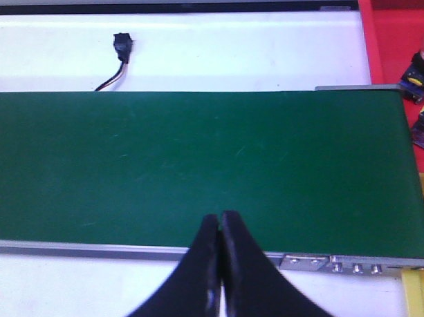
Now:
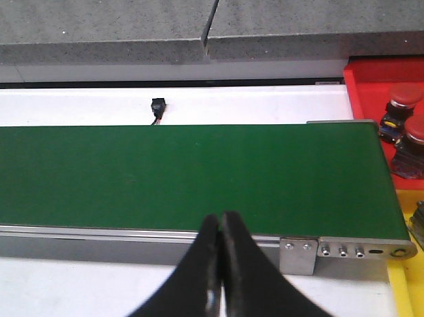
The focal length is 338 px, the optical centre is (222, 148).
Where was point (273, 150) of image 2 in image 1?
[274, 131]
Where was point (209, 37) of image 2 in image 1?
out of view
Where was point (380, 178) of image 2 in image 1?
[404, 172]
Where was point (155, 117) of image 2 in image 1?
[121, 62]
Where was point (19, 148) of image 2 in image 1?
out of view
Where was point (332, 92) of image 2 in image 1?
[342, 23]
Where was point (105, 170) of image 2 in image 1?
[64, 160]
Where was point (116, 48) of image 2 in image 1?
out of view
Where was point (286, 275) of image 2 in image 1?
[285, 272]
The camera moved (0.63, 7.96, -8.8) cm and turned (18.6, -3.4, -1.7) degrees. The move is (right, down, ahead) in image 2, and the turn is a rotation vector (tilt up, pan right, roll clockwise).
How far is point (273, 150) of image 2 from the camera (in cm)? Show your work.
In image 1: (274, 131)
Lens distortion: small
With the camera's turn undone = (274, 131) rotated by (-18.6, 3.4, 1.7) degrees = (296, 246)
Parallax in y = 246 - 150 = 96 px
Pixels from centre = 246 - 148 = 98 px
Depth = (focal length × move down - pixels from centre × move ahead) / parallax = (338 × 7.96 - 98 × (-8.8)) / 96 = (2690.48 - (-862.4)) / 96 = 3552.88 / 96 = 37.0 cm
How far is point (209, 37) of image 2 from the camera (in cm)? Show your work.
In image 1: out of view, so can't triangulate
Estimated depth ≈ 51.6 cm
